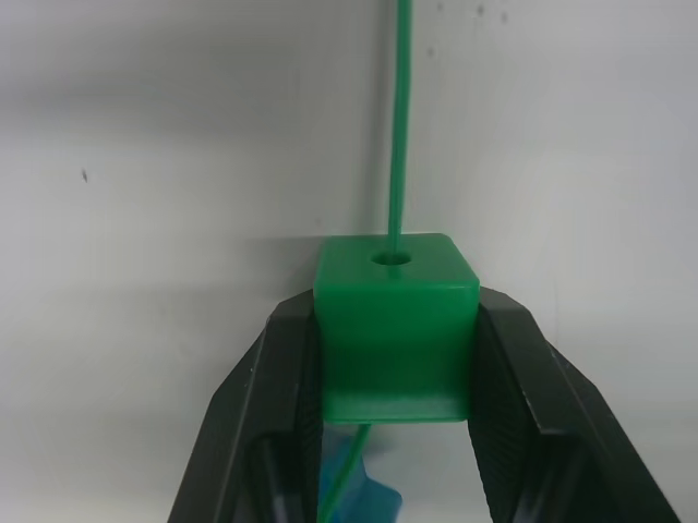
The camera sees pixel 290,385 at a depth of 6.3 centimeters.
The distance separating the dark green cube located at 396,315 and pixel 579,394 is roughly 3.0 centimeters.
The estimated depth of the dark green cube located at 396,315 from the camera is 7.4 centimeters.
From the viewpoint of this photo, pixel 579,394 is 6.2 centimeters away.
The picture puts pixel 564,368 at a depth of 6.4 centimeters.
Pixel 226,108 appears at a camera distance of 8.3 centimeters.
